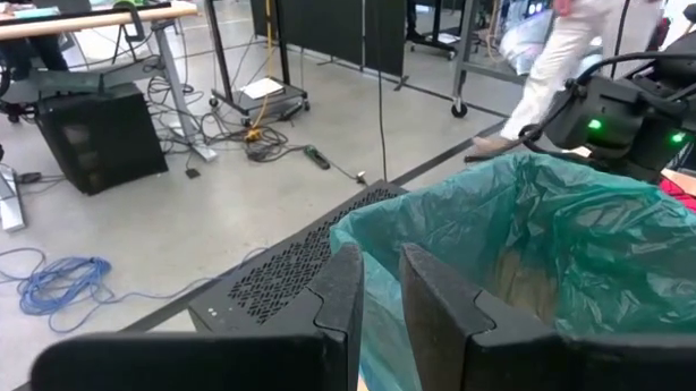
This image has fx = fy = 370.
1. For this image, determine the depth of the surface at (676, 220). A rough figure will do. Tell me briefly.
Roughly 0.22 metres from the viewpoint.
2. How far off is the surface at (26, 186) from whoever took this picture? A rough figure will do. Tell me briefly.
Looks like 2.12 metres.
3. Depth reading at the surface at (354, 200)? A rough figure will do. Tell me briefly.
0.96 metres, roughly.
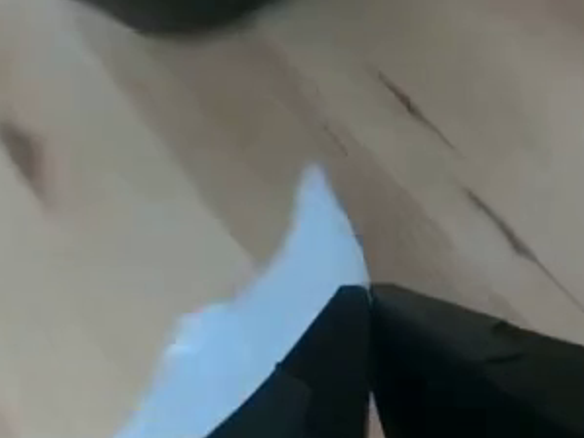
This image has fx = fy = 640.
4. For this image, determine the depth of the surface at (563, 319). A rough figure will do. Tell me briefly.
Roughly 0.14 metres from the viewpoint.
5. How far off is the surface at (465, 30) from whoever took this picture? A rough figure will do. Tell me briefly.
Looks like 0.17 metres.
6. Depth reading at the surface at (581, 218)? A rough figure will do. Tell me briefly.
0.15 metres, roughly.
